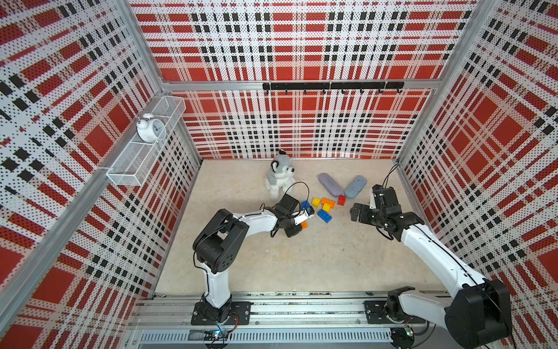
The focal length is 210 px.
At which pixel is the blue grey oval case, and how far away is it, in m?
(359, 182), 1.090 m
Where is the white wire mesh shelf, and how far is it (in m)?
(132, 167), 0.695 m
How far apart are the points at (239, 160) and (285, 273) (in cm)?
70.4
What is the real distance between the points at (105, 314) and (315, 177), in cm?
95.6
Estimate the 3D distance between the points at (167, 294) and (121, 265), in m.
0.209
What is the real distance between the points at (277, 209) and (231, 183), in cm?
43.8
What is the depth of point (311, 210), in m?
0.858
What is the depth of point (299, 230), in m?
0.850
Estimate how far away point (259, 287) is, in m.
0.805
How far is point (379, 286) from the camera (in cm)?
81.2
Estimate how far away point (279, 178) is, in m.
0.973
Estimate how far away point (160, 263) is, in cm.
91.3
